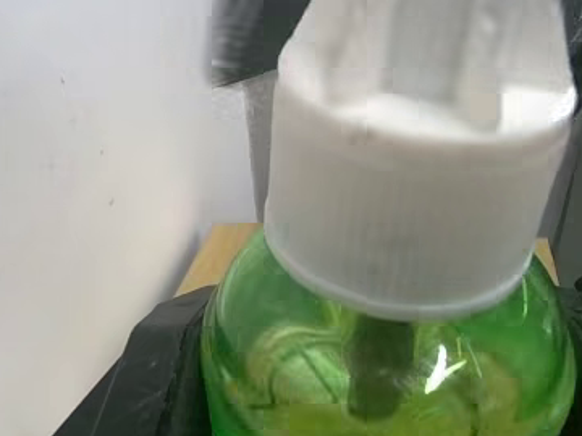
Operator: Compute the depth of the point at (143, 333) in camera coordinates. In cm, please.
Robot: Depth: 7.5 centimeters.
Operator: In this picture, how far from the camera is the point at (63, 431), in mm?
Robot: 64 millimeters or so.
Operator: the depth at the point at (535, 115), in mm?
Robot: The point at (535, 115) sits about 55 millimeters away.
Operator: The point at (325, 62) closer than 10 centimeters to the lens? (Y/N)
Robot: Y
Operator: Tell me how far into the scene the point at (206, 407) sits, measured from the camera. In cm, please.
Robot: 7.5 centimeters.
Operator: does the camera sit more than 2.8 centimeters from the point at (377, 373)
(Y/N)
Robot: Y
